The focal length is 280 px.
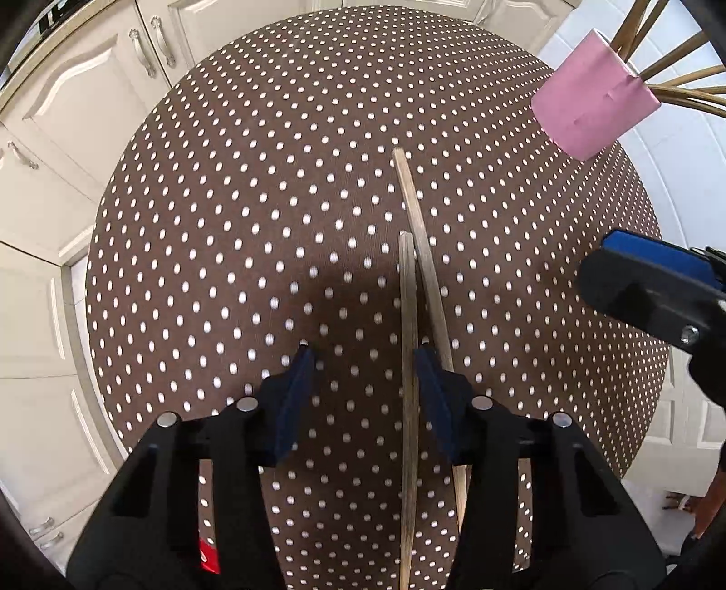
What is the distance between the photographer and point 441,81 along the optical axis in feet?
0.563

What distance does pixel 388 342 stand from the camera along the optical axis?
0.128 meters

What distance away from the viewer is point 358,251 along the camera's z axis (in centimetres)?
13.5

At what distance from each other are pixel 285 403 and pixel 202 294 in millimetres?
75

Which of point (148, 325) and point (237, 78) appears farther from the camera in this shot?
point (237, 78)

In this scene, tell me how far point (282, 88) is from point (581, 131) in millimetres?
232

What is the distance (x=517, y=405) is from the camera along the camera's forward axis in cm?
13.1

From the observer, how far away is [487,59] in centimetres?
19.4

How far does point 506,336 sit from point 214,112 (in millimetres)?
225

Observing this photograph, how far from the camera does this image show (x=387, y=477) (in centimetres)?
11.5

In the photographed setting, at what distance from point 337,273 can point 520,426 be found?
10.0 cm

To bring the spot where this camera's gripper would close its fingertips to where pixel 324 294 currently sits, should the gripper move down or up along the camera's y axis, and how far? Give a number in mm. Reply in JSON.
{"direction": "up", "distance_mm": 28}

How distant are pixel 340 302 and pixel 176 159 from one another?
13.3 cm

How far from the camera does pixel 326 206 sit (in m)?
0.138

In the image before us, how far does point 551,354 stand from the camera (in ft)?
0.458

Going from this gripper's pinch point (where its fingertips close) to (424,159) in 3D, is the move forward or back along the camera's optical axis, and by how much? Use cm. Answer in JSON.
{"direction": "forward", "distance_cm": 2.1}

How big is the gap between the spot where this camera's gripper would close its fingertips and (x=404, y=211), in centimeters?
7.5

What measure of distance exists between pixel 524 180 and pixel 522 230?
0.041 m

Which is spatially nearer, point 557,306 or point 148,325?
point 148,325

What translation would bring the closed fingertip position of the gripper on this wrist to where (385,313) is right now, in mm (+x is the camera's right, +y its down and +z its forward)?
(10, -19, 1)

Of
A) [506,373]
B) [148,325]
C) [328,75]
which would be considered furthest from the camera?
[328,75]

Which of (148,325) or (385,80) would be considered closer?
(148,325)

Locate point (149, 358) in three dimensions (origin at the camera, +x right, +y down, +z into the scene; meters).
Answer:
(-0.111, 0.041, 0.109)

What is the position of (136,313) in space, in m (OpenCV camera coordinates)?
(-0.122, 0.018, 0.112)

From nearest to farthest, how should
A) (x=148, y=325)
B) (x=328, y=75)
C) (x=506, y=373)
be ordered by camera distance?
(x=148, y=325)
(x=506, y=373)
(x=328, y=75)

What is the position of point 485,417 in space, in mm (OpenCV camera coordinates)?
(33, 38, 65)

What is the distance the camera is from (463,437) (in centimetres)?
6.1
